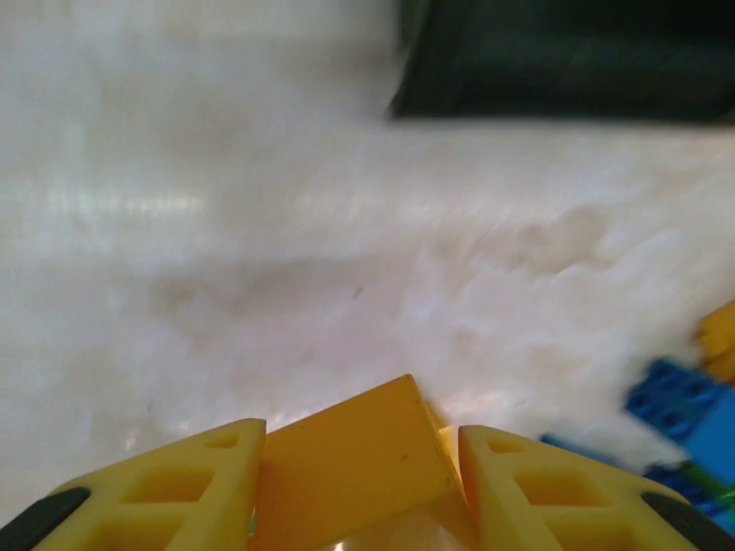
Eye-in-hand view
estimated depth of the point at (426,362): 17.7 cm.
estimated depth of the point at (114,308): 14.6 cm.
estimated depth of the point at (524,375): 18.9 cm.
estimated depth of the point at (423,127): 15.5 cm.
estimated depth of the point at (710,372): 20.5 cm.
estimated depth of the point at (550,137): 16.7 cm.
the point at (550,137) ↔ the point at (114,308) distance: 16.5 cm.
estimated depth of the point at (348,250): 16.0 cm.
